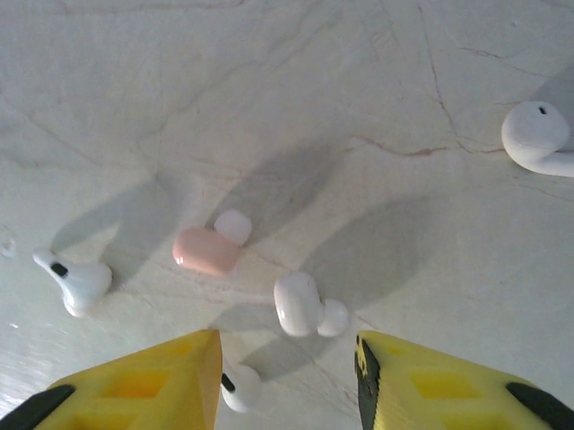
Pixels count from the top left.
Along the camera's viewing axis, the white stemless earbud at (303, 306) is five inches out.
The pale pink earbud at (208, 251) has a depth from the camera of four inches.
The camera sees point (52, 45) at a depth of five inches.
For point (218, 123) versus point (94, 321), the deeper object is point (94, 321).
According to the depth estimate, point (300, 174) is five inches from the camera.
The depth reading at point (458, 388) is three inches.
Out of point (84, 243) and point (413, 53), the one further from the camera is point (84, 243).
